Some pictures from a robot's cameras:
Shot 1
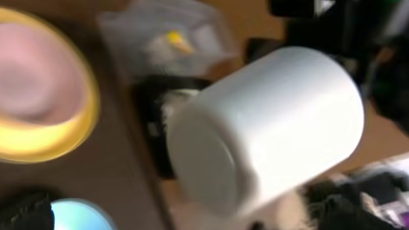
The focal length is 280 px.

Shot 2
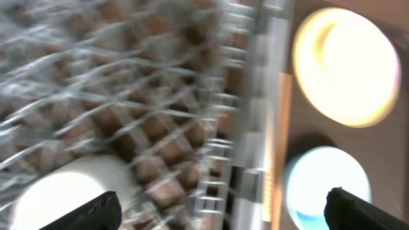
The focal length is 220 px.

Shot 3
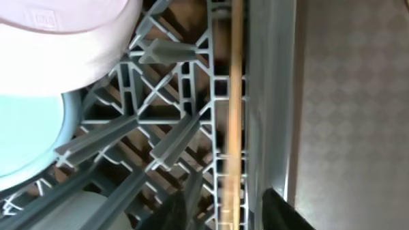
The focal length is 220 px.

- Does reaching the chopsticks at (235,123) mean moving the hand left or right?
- Right.
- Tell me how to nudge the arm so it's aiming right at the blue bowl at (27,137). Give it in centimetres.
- Left 11.0 centimeters, up 0.9 centimeters.
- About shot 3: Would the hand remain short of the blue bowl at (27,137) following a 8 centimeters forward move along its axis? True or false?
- False.
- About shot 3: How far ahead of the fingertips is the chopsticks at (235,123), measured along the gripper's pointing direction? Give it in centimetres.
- 8.8 centimeters.
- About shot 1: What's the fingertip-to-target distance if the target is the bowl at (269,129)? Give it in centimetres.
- 5.4 centimeters.
